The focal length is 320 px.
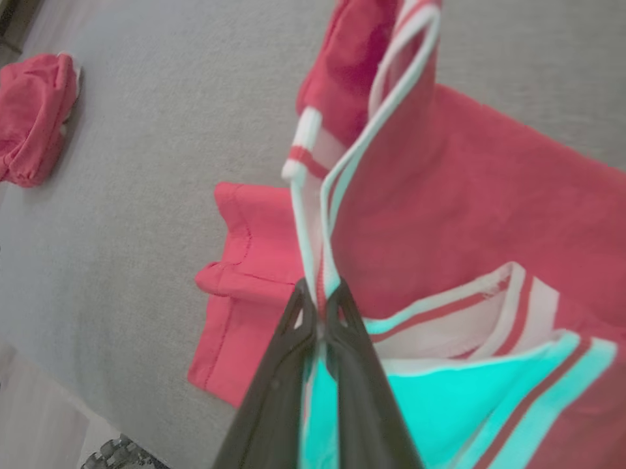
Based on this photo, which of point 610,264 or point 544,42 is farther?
point 544,42

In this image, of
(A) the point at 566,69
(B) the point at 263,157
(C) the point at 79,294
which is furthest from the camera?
(C) the point at 79,294

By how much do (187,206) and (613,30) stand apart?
0.995 feet

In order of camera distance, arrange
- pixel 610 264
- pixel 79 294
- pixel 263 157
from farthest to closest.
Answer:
pixel 79 294 → pixel 263 157 → pixel 610 264

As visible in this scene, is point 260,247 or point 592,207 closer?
point 592,207

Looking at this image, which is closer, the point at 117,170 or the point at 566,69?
the point at 566,69

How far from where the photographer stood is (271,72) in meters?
0.273

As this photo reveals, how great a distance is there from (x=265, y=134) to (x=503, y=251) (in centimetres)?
18.5

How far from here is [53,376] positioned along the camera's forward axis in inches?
13.16

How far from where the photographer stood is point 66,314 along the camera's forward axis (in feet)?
1.079

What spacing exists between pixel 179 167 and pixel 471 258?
0.809 ft

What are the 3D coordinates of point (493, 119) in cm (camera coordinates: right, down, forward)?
(9.8, -6.3, 17.8)

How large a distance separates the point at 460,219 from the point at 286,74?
181mm

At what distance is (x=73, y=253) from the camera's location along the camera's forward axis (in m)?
0.339

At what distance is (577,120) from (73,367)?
46.0 centimetres

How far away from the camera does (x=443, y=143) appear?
6.86 inches

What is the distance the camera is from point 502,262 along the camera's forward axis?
0.160 metres

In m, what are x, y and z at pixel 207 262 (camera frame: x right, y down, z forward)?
(-0.082, 0.022, 0.250)

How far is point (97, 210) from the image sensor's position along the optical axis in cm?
33.2

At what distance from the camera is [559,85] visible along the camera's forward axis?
7.04 inches

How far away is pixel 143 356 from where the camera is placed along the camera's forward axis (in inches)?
10.62

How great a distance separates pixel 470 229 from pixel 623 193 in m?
0.071

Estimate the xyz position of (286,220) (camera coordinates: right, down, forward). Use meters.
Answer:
(-0.017, -0.009, 0.212)
